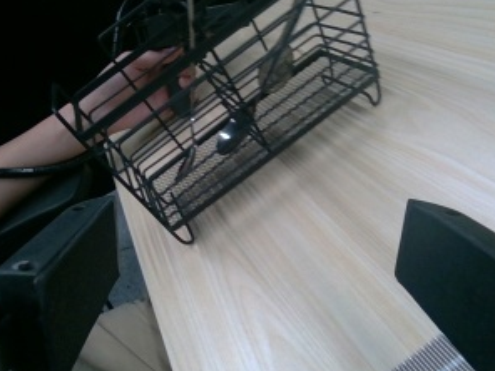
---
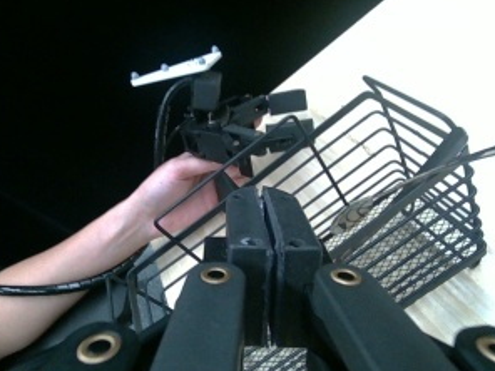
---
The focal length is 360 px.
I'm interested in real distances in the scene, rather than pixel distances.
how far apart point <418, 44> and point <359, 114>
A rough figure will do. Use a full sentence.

The distance from point <418, 44> to point <359, 114> is 11 cm.

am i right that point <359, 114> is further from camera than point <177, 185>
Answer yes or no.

yes

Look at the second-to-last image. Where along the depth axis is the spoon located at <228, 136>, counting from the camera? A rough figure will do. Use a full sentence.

The estimated depth of the spoon located at <228, 136> from the camera is 31 cm.

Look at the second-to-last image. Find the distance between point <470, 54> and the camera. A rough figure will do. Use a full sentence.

The z-distance from the camera to point <470, 54> is 30 cm.

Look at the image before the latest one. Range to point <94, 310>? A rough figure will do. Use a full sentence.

The distance from the camera to point <94, 310> comes out to 8 cm.

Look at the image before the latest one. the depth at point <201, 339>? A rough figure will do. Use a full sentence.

The depth of point <201, 339> is 24 cm.

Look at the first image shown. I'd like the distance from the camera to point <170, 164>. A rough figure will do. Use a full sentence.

Seen from the camera, point <170, 164> lies at a depth of 33 cm.

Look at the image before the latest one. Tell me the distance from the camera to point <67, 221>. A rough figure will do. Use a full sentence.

Point <67, 221> has a depth from the camera of 8 cm.

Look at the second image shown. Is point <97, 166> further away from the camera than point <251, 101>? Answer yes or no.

yes

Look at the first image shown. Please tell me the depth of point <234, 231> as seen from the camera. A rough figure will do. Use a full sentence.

The camera is separated from point <234, 231> by 29 cm.

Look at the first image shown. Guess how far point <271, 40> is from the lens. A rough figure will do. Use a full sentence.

Relative to the camera, point <271, 40> sits at a depth of 47 cm.

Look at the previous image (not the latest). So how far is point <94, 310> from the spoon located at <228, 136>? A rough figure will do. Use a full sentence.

The distance from point <94, 310> to the spoon located at <228, 136> is 24 cm.

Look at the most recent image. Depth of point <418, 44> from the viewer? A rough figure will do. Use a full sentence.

Judging by eye, point <418, 44> is 42 cm from the camera.

